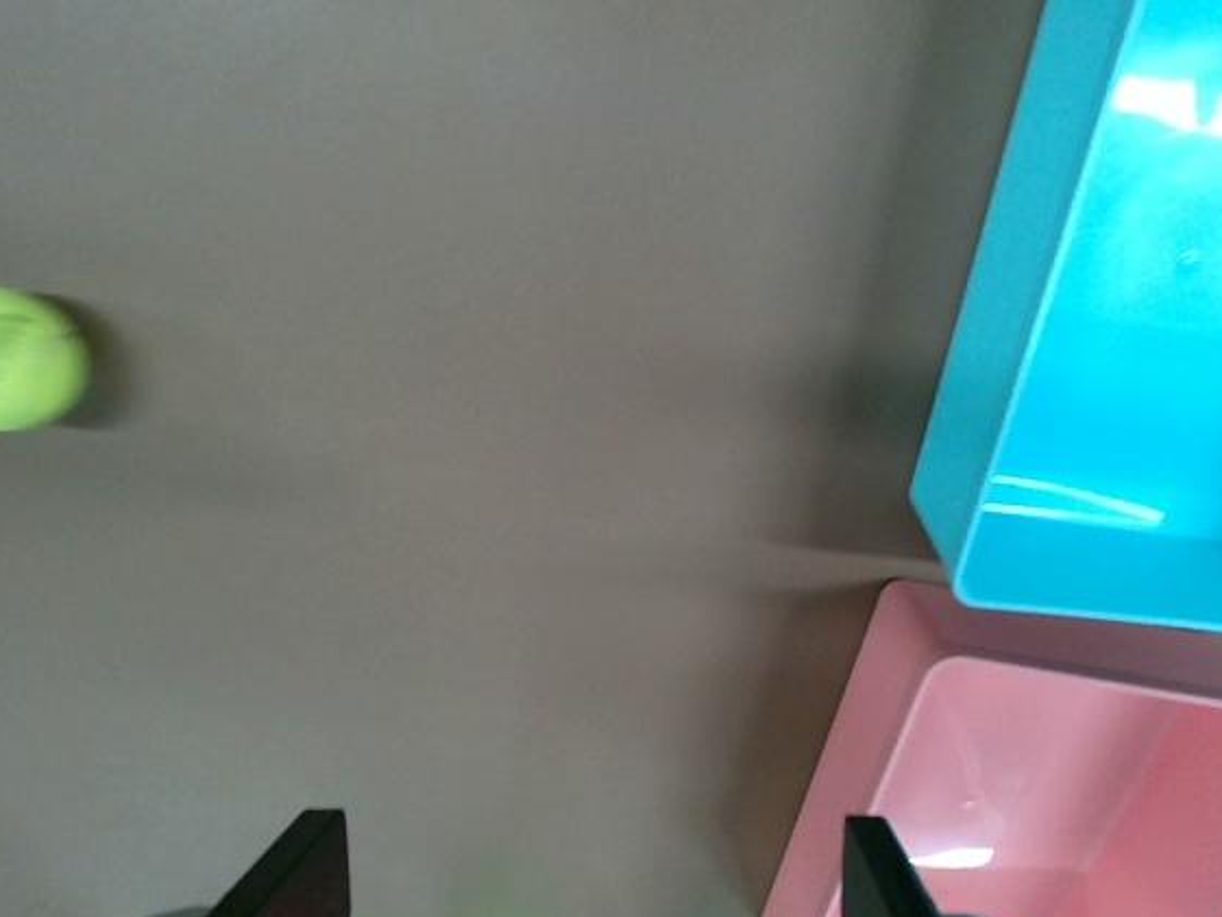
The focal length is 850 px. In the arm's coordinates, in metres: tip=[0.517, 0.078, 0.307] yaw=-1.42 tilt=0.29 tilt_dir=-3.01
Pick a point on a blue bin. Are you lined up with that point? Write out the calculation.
Blue bin: pixel (1135, 458)
Going straight down, the gripper lands at: (635, 408)
Gap right in the image ≈ 0.281 m
Gap up in the image ≈ -0.035 m
Image right, in the arm's axes = (cos(yaw), sin(yaw)) = (cos(-1.42), sin(-1.42)) = (0.150, -0.989)
Image up, in the arm's axes = (-sin(yaw), cos(yaw)) = (0.989, 0.150)
Move = gap right * image right + gap up * image up = 0.281 * (0.150, -0.989) + (-0.035) * (0.989, 0.150) = (0.008, -0.283) m
Goal = tip + move = (0.517, 0.078) + (0.008, -0.283) = (0.525, -0.205) m
Length of the move = sqrt(0.008^2 + (-0.283)^2) = 0.283 m
Lined up (within 0.02 m)? 0.283 >= 0.02, so no
